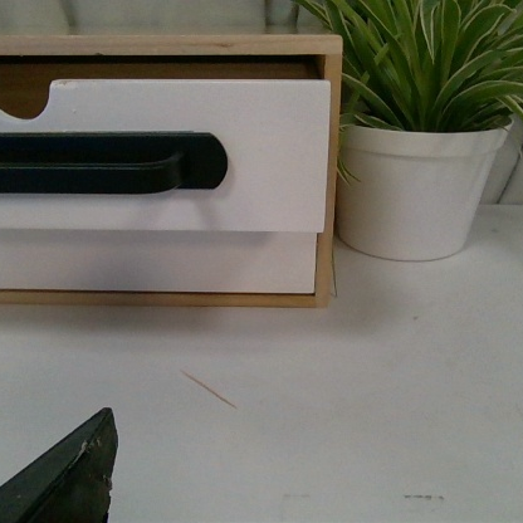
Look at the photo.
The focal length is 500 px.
The gripper tips — how far from the thin wooden splinter at (209, 389)? 25.4 cm.
